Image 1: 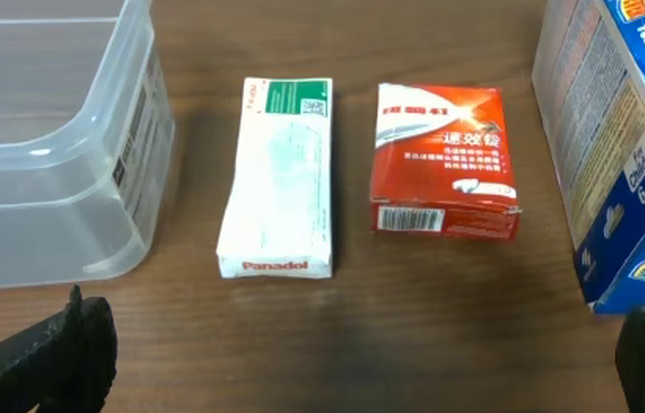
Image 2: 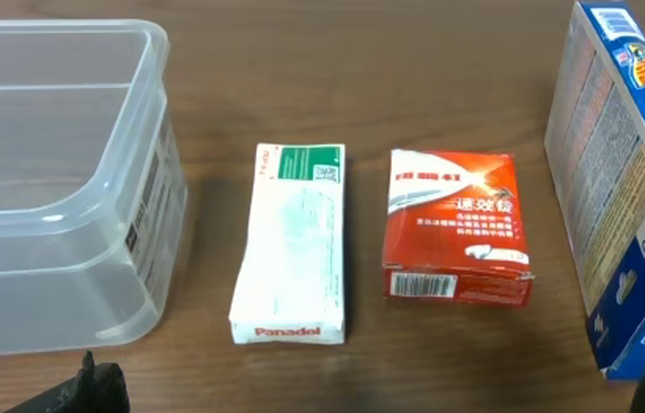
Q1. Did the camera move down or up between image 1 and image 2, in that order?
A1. up

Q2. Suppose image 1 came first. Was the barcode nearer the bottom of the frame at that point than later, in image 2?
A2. no

